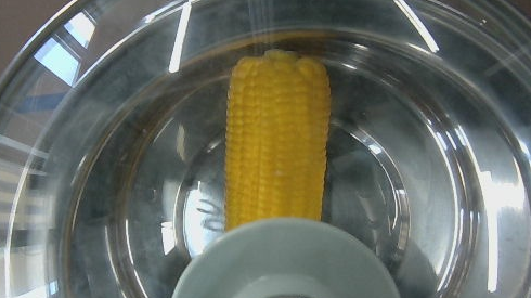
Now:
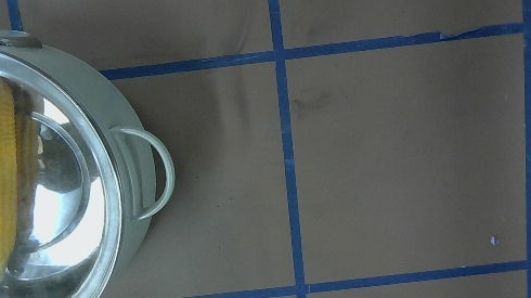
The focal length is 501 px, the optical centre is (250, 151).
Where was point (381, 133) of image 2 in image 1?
out of view
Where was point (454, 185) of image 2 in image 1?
out of view
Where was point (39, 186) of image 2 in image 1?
hidden
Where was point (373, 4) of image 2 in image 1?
out of view
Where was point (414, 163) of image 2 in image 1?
out of view
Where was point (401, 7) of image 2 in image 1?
out of view
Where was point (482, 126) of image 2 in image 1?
out of view
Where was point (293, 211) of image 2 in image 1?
out of view
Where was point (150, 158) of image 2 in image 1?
out of view
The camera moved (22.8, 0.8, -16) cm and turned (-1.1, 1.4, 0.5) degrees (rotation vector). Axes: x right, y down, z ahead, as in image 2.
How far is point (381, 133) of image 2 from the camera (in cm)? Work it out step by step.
Same point in image 1: out of view, so can't triangulate
Depth by eye ≈ 48.7 cm
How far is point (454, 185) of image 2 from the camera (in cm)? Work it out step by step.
Same point in image 1: out of view, so can't triangulate
Depth by eye ≈ 49.7 cm
